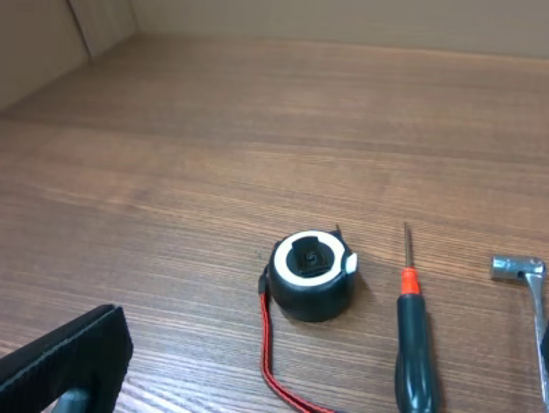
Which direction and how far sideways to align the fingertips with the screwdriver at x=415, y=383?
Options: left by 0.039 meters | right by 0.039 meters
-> right by 0.039 meters
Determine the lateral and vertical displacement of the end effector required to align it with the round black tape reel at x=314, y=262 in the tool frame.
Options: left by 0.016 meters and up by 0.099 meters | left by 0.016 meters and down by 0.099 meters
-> left by 0.016 meters and down by 0.099 meters
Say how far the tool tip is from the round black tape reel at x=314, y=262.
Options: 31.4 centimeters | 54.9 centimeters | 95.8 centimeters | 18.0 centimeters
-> 18.0 centimeters
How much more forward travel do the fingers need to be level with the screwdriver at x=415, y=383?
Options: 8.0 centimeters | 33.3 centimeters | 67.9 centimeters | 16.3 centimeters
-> 8.0 centimeters
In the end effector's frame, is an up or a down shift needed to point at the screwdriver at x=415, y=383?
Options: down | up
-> down
